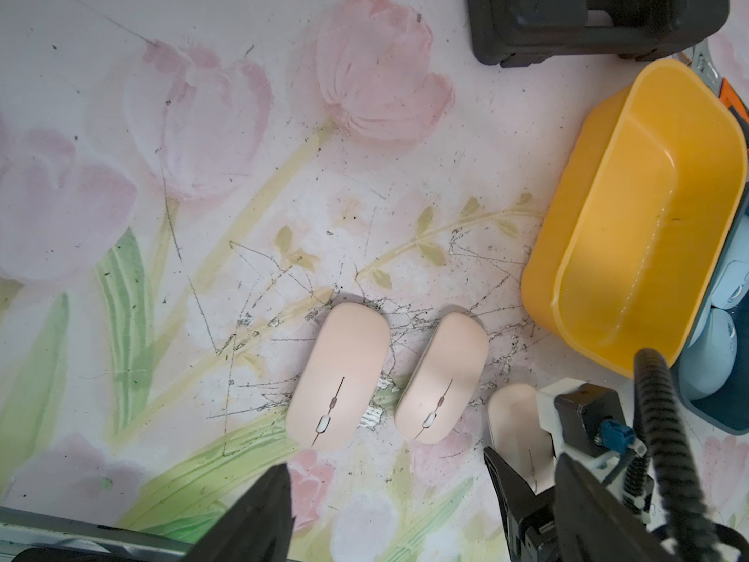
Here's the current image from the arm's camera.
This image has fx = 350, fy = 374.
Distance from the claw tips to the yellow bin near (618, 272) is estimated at 0.35 metres.
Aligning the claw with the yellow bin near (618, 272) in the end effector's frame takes 0.21 metres right and 0.06 metres down.
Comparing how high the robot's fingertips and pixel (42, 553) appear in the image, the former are higher.
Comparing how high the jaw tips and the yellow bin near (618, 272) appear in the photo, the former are lower.
